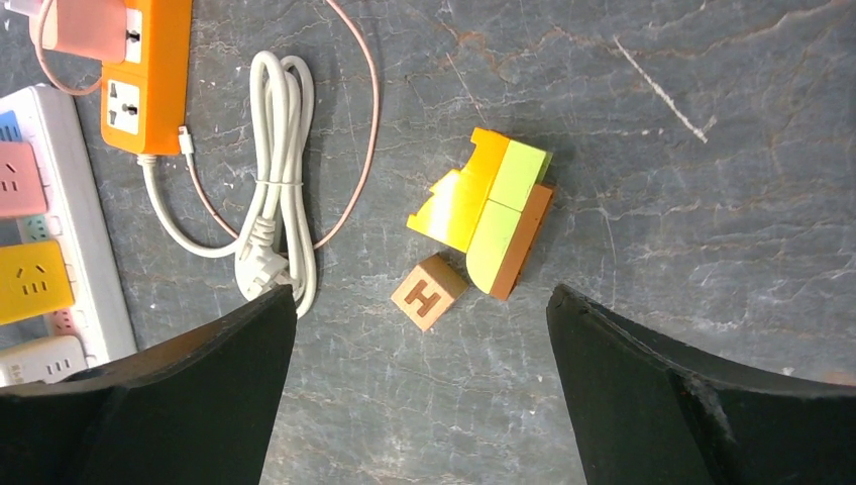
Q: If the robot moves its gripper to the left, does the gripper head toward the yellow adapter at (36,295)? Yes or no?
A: Yes
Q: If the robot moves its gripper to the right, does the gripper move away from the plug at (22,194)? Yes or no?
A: Yes
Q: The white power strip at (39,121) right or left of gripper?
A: Left
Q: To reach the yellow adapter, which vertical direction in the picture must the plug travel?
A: Down
